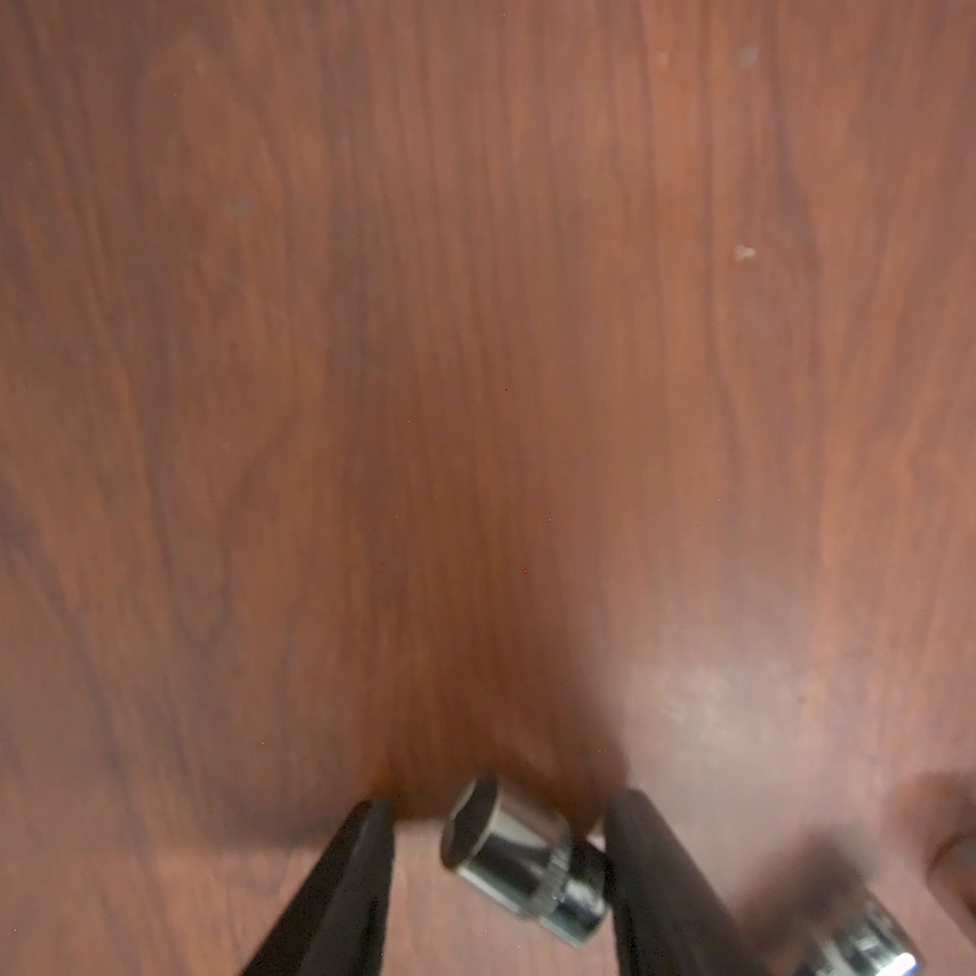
- How long is the smaller socket near (509, 845), measured along its longest visible side in centimetres? A rough figure will do.
- 3 cm
